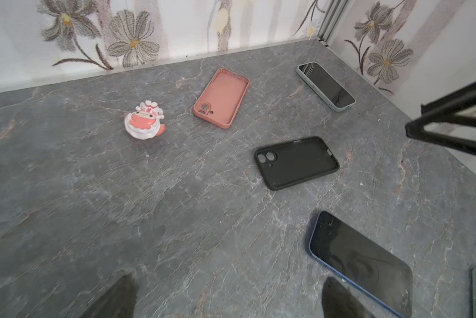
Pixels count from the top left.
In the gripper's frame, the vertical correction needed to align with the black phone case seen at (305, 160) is 7.6 cm down.
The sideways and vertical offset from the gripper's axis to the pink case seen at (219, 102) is 1.4 cm to the left and 0.3 cm up.
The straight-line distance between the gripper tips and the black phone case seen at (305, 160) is 31.9 cm.
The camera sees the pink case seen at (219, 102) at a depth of 41.4 cm.
